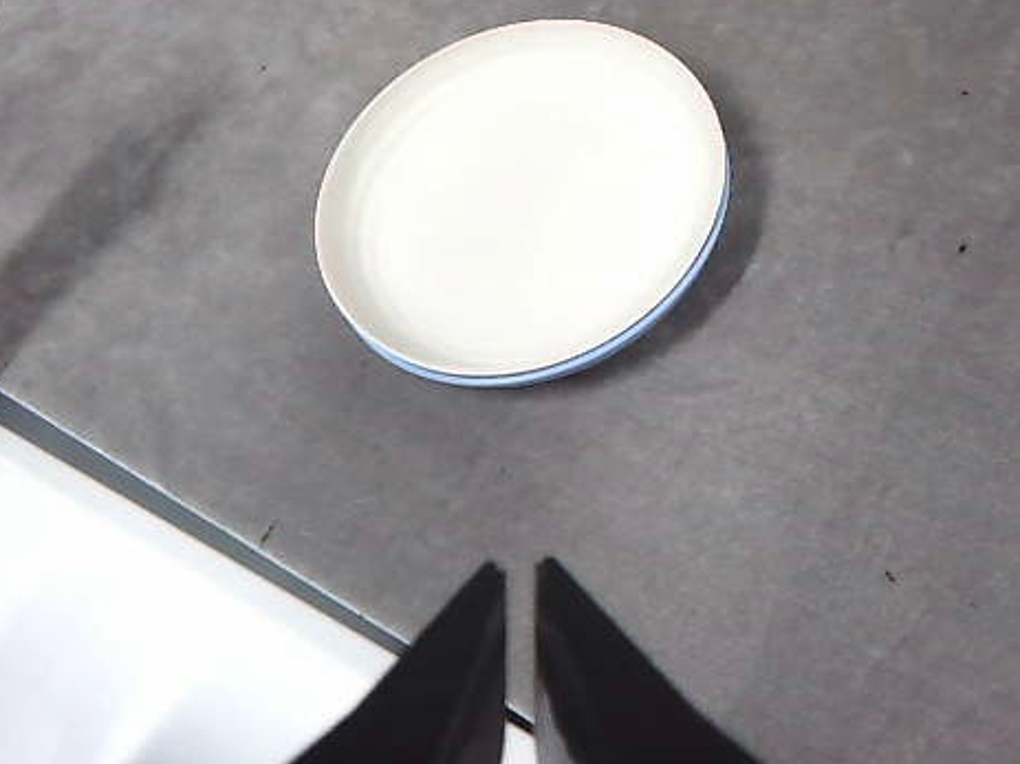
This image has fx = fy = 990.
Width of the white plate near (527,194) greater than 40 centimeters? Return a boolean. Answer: False
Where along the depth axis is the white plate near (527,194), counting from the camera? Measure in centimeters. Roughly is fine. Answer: 50 centimeters.
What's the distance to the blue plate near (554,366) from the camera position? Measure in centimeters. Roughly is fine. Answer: 43 centimeters.
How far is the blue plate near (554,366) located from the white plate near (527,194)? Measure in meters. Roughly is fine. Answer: 0.11 meters.
